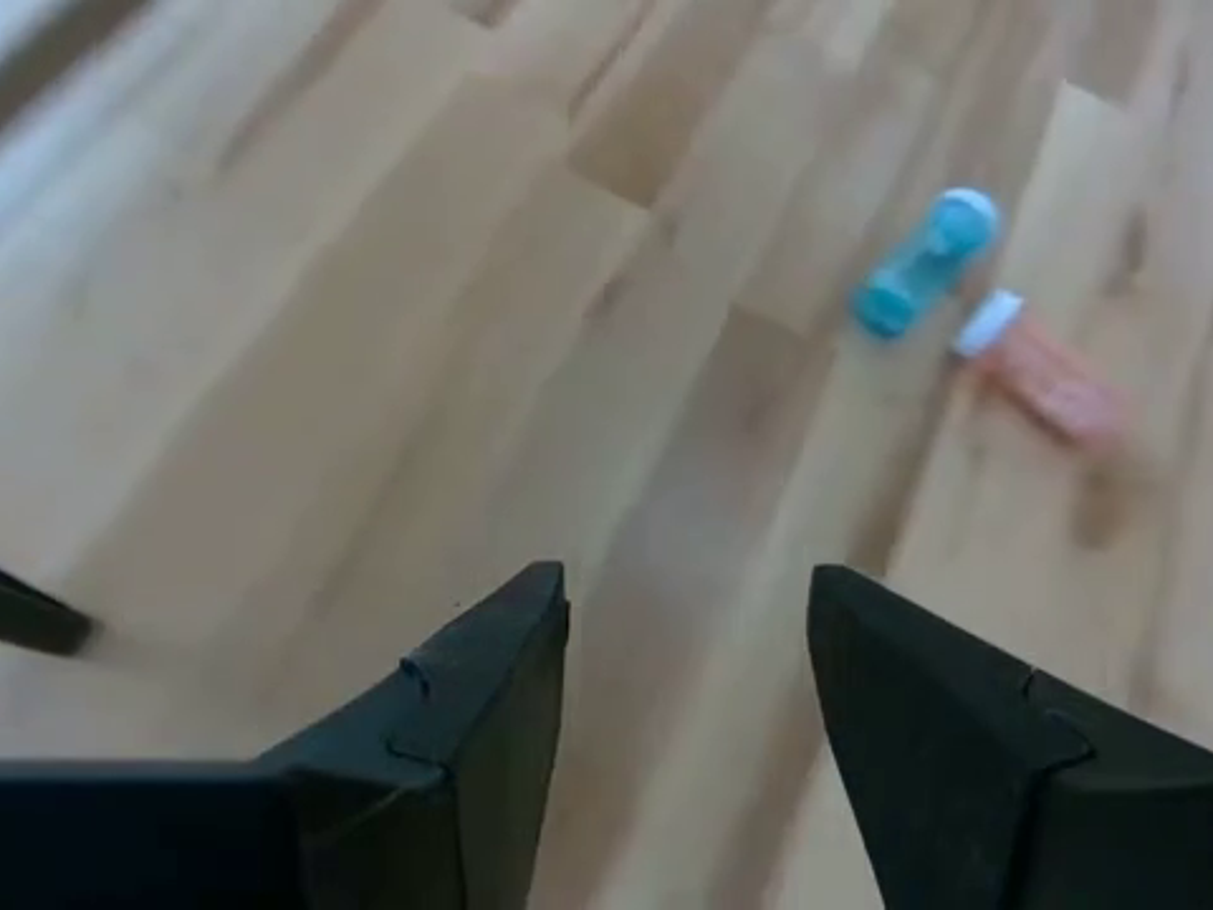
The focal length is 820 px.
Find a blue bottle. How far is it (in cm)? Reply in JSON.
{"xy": [916, 276], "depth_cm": 30.1}
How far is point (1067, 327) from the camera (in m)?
0.323
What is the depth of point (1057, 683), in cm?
7.3
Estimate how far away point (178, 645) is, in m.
0.235
